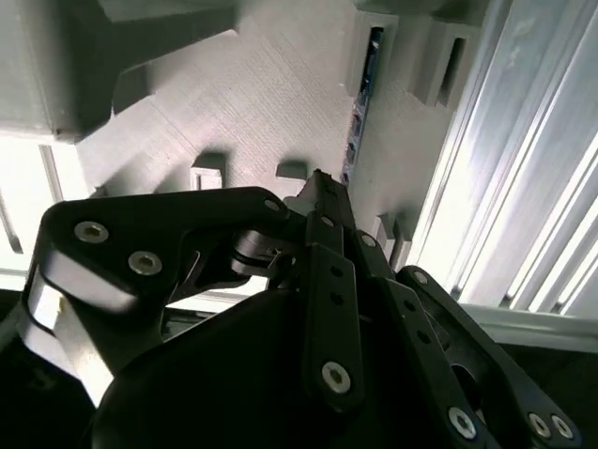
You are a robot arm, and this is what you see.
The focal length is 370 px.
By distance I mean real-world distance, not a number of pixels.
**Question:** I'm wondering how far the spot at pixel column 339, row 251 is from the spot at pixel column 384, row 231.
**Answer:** approximately 11.1 centimetres

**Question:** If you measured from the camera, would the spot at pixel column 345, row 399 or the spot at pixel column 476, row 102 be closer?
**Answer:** the spot at pixel column 345, row 399

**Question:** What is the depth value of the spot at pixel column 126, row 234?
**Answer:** approximately 8.0 centimetres

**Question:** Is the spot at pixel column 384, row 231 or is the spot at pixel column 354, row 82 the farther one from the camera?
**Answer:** the spot at pixel column 384, row 231

